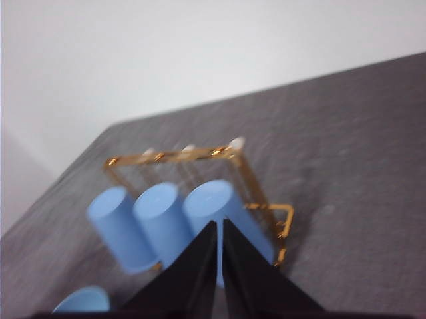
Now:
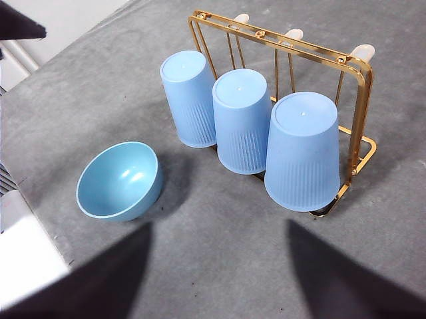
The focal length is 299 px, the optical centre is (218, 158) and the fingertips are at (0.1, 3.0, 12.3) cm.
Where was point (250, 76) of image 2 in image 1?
[162, 187]
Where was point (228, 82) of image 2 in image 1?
[146, 198]
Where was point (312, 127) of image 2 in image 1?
[217, 203]
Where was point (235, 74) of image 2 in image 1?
[150, 191]
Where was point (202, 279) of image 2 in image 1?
out of view
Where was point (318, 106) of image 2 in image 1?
[218, 188]
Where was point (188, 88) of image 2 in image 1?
[116, 216]
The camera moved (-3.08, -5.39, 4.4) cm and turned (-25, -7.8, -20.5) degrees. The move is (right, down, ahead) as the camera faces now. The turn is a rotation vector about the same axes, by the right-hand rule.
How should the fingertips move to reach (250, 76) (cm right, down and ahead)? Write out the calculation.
In image 1: (162, 187)
Lens distortion: small
Without the rotation = (162, 187) rotated by (25, 7.8, 20.5) degrees = (218, 40)
Disparity in y = 40 - 76 = -36 px
Pixels from centre = 40 - 158 = -118 px
Depth = (focal length * move down - pixels from centre * move ahead) / disparity = (299 * (-5.39) - (-118) * 4.4) / (-36) = (-1611.61 - (-519.2)) / (-36) = -1092.41 / (-36) = 30.3 cm
Right of the camera = (x - centre x) * depth / focal length = (250 - 218) * 30.3 / 299 = 3.2 cm
Down from the camera = (y - centre y) * depth / focal length = (76 - 158) * 30.3 / 299 = -8.3 cm
From the fingertips = (right, down, depth) - fingertips = (3.2, -8.3, 30.3) - (0.1, 3.0, 12.3) = (3.1, -11.3, 18.0) cm
Would the fingertips close on that exact spot? no
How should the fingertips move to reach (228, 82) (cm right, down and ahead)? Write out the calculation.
In image 1: (146, 198)
Lens distortion: small
Without the rotation = (146, 198) rotated by (25, 7.8, 20.5) degrees = (199, 46)
Disparity in y = 46 - 82 = -36 px
Pixels from centre = 46 - 158 = -112 px
Depth = (focal length * move down - pixels from centre * move ahead) / disparity = (299 * (-5.39) - (-112) * 4.4) / (-36) = (-1611.61 - (-492.8)) / (-36) = -1118.81 / (-36) = 31.1 cm
Right of the camera = (x - centre x) * depth / focal length = (228 - 218) * 31.1 / 299 = 1.0 cm
Down from the camera = (y - centre y) * depth / focal length = (82 - 158) * 31.1 / 299 = -7.9 cm
From the fingertips = (right, down, depth) - fingertips = (1.0, -7.9, 31.1) - (0.1, 3.0, 12.3) = (0.9, -10.9, 18.8) cm
Would the fingertips close on that exact spot? no
